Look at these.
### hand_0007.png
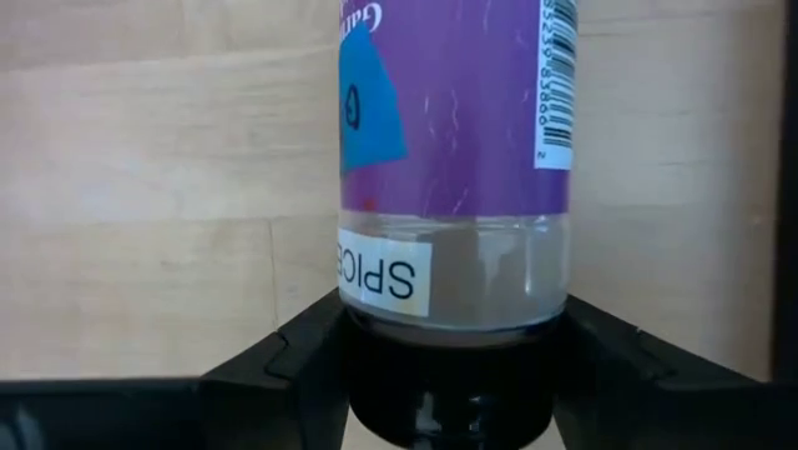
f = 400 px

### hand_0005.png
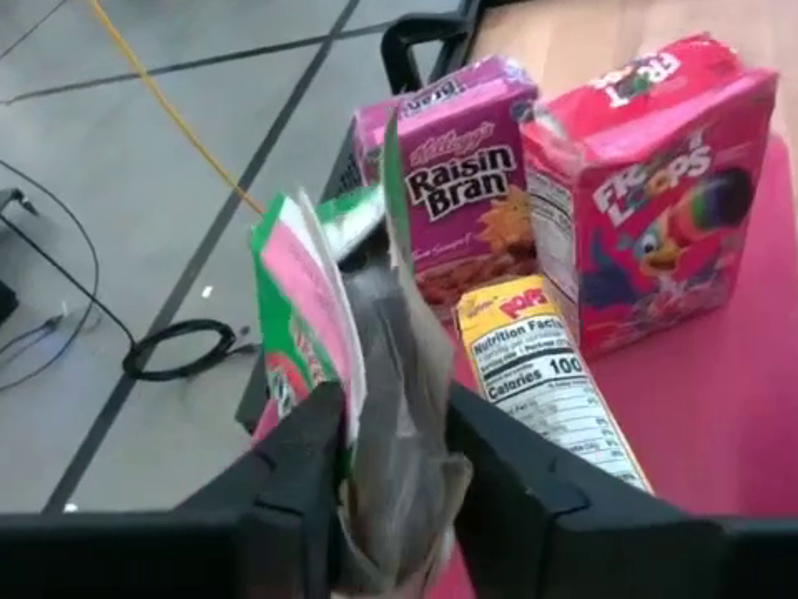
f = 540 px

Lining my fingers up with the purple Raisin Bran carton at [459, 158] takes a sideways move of 0.041 m to the right.
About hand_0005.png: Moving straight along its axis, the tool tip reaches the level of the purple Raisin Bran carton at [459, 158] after 0.134 m.
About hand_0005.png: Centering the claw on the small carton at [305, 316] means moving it 0.016 m to the left and 0.017 m up.
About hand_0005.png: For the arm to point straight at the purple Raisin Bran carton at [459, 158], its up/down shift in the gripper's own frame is 0.036 m up.
